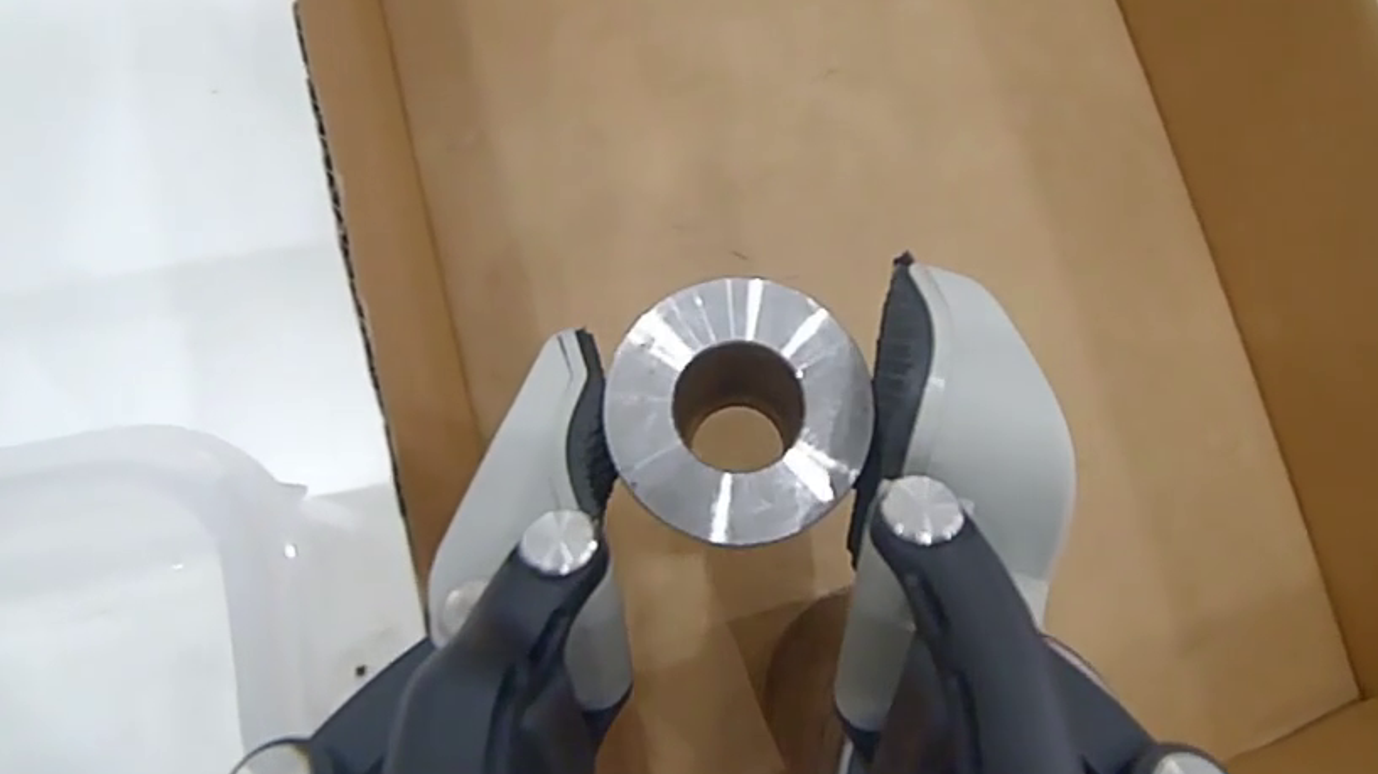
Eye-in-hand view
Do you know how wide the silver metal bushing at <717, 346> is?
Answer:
0.036 m
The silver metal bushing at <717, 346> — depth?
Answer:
The depth is 0.115 m.
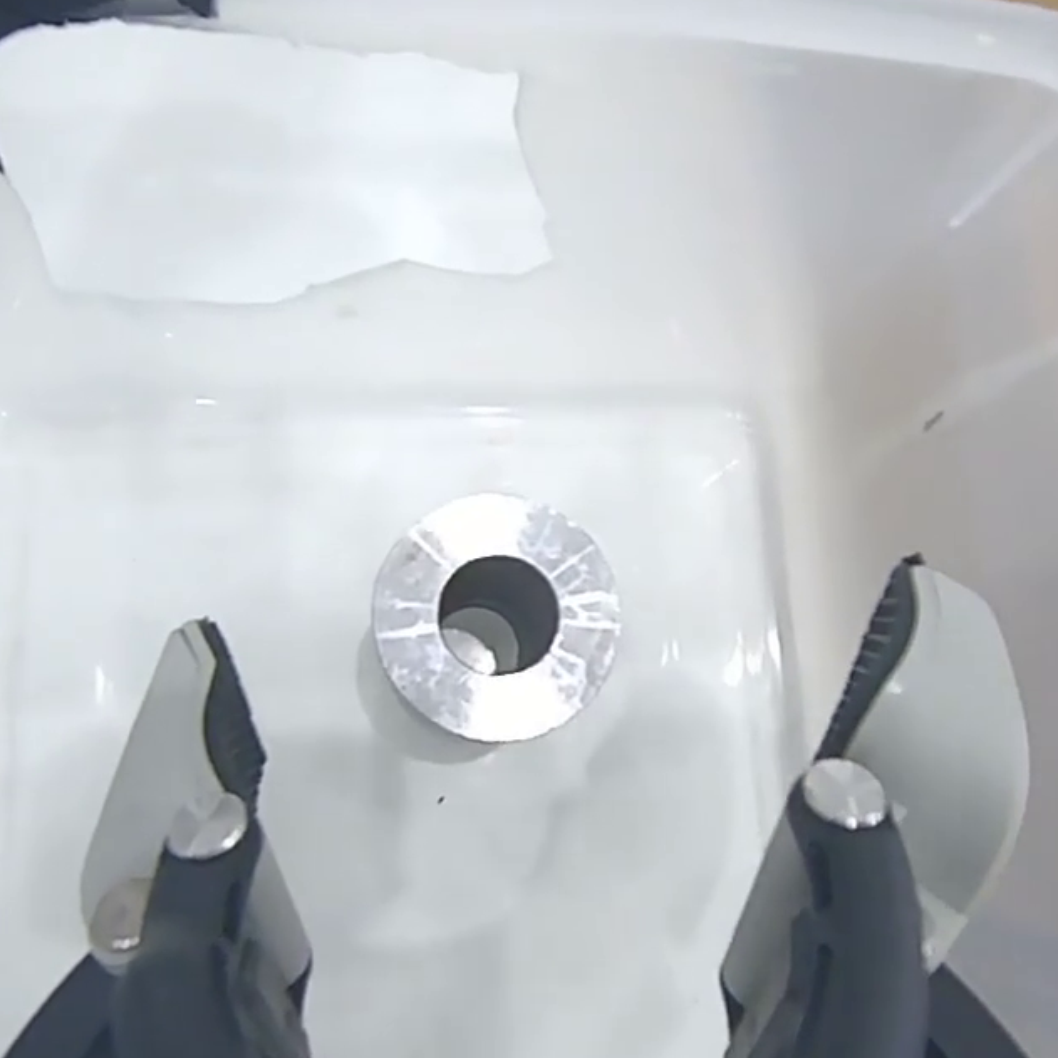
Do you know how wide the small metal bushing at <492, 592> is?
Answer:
0.037 m
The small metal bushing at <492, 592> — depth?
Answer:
The depth is 0.134 m.
